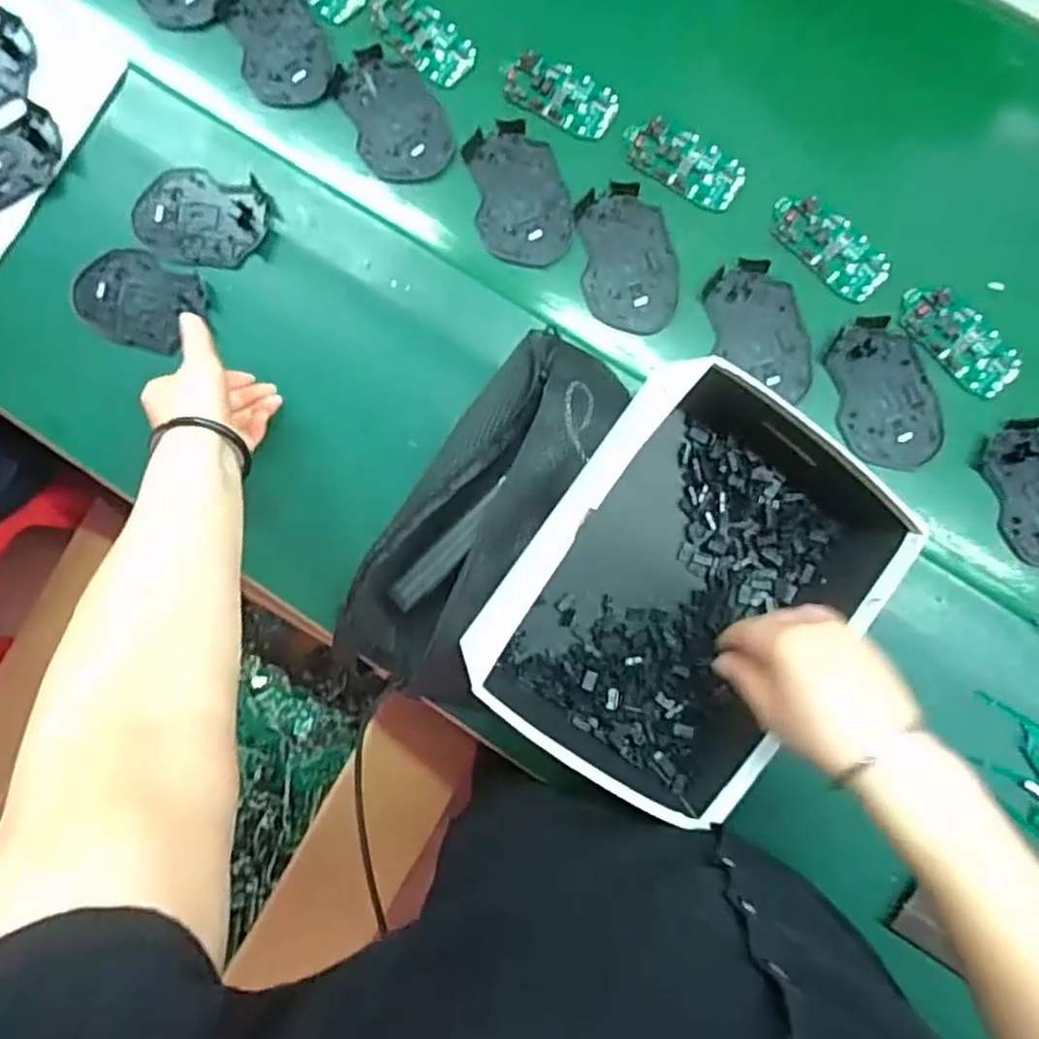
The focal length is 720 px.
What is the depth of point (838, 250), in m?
0.543
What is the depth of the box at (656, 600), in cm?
49.0
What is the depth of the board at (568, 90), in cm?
56.6
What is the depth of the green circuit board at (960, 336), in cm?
53.5
